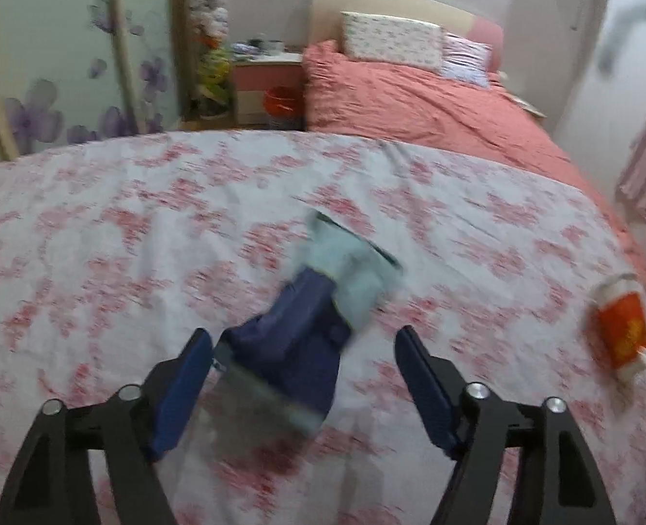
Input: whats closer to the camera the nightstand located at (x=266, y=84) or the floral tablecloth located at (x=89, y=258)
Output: the floral tablecloth
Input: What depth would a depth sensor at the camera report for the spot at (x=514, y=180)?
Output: roughly 293 millimetres
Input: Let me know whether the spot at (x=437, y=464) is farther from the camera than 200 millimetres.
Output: nope
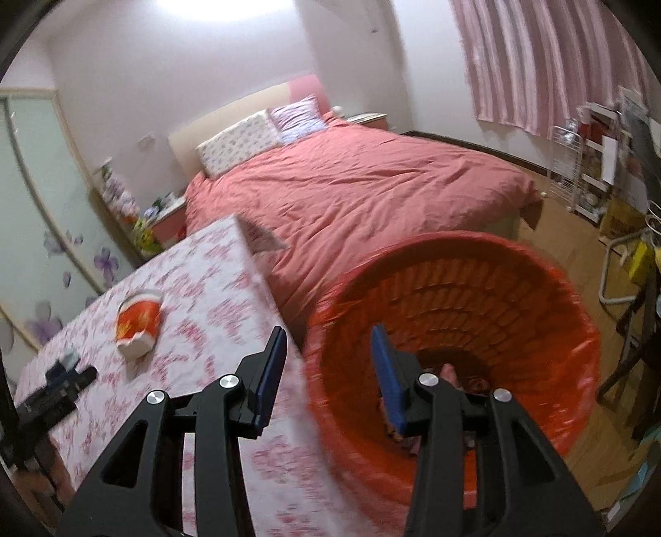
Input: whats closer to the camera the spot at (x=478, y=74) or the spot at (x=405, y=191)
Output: the spot at (x=405, y=191)
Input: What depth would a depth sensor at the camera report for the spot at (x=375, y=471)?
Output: roughly 125 millimetres
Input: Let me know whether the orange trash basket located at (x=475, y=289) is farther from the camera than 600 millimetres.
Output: nope
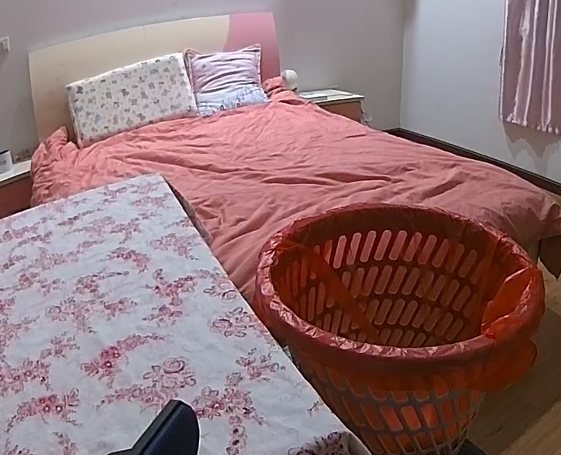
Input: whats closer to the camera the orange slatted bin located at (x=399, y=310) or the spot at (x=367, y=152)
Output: the orange slatted bin located at (x=399, y=310)
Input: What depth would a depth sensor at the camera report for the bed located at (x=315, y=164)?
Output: roughly 1504 millimetres
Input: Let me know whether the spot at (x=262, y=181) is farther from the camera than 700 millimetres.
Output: yep
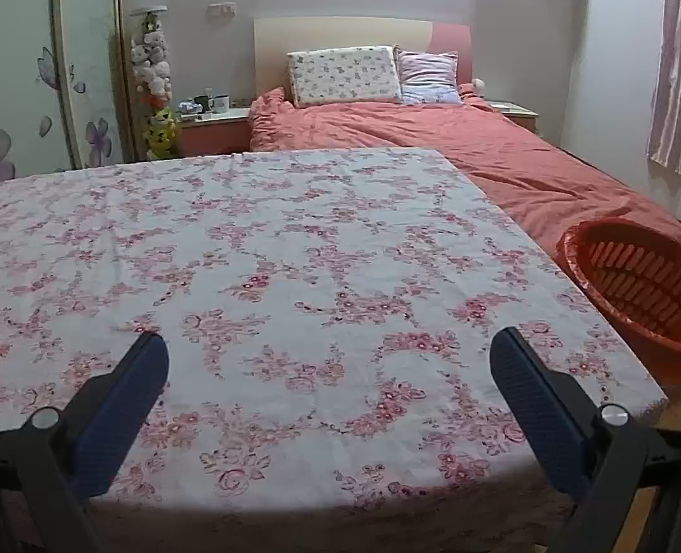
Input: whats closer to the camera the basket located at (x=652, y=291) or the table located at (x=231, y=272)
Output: the table
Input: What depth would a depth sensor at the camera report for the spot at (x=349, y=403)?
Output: roughly 243 millimetres
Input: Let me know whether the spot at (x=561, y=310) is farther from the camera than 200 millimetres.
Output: yep
